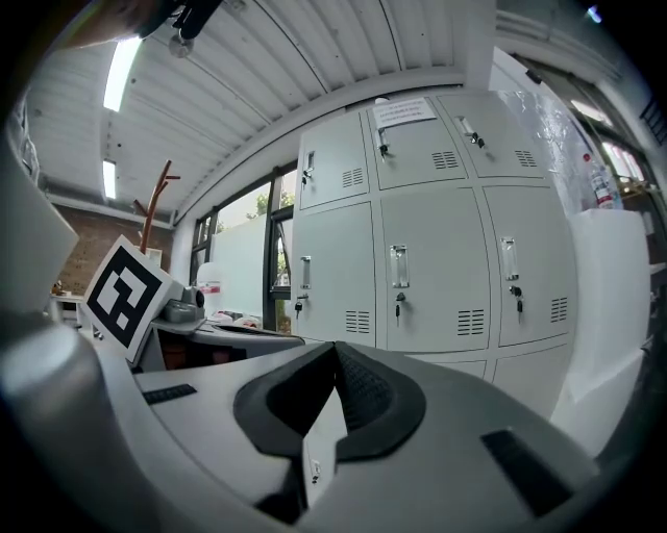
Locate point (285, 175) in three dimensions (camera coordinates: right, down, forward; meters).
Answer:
(-0.620, -1.118, 1.763)

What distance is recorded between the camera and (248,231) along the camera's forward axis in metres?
1.917

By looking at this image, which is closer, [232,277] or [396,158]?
[396,158]

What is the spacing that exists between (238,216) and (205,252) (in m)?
1.013

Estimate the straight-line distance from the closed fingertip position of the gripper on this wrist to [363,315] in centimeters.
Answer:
33.0

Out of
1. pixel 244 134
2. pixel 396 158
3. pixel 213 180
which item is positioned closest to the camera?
pixel 396 158

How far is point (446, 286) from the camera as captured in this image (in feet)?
1.083

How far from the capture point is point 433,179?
367 millimetres

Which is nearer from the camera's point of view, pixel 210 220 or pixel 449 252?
pixel 449 252

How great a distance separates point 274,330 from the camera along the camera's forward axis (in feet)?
5.048

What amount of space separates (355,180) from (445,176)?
0.885 ft

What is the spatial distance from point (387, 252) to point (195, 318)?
404 millimetres

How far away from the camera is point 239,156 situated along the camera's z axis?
157.3cm

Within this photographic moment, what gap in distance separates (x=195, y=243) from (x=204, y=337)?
160.44 inches

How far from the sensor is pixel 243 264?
6.148 feet

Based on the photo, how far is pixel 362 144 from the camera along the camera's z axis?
1.563ft

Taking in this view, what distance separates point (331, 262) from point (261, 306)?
1.495 meters

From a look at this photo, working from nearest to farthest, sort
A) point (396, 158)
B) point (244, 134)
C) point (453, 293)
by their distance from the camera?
1. point (453, 293)
2. point (396, 158)
3. point (244, 134)

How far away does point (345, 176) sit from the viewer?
0.490 m

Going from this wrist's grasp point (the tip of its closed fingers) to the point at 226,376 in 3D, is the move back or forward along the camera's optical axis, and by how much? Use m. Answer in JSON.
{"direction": "back", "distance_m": 0.057}

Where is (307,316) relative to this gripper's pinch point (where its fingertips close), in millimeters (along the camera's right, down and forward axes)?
(-79, 116, 383)

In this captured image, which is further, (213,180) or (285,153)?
(213,180)

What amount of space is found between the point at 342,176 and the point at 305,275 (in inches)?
14.10

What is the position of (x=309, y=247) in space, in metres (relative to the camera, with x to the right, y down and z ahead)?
(-0.086, -0.059, 0.517)

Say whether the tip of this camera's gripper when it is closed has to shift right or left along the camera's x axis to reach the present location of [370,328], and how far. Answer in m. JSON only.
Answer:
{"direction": "right", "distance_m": 0.103}

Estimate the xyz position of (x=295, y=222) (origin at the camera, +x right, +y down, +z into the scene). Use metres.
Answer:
(-0.145, -0.157, 0.558)

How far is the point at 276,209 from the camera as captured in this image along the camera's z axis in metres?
1.666
